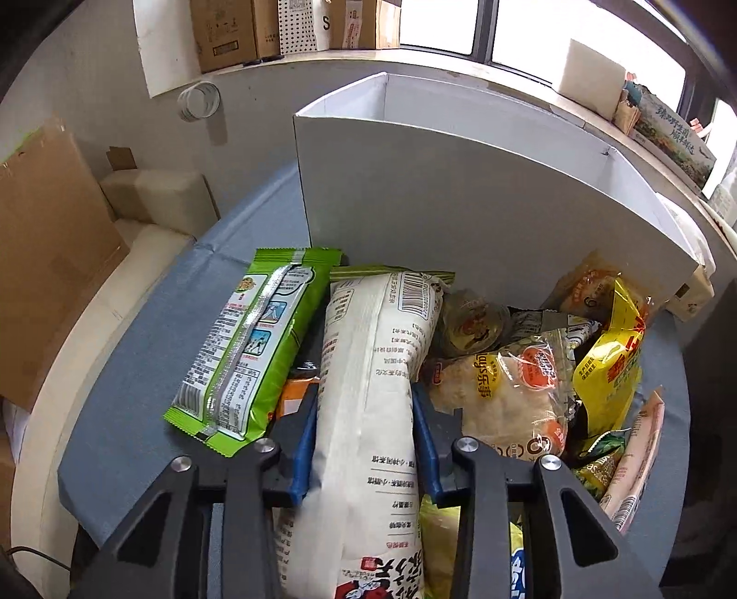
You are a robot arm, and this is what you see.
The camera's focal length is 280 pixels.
Is point [499, 203] nearer the camera than point [463, 304], or is it the reverse? Reply in plain English. Point [499, 203] is in front.
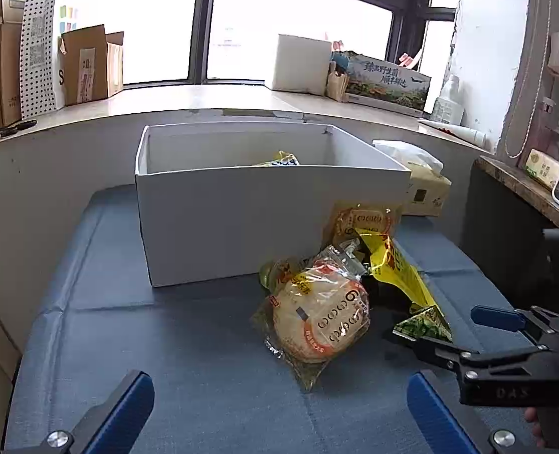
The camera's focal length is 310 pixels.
Is point [472, 361] nearer the camera than point [70, 104], or is it the reverse? Reply in plain English. Point [472, 361] is in front.
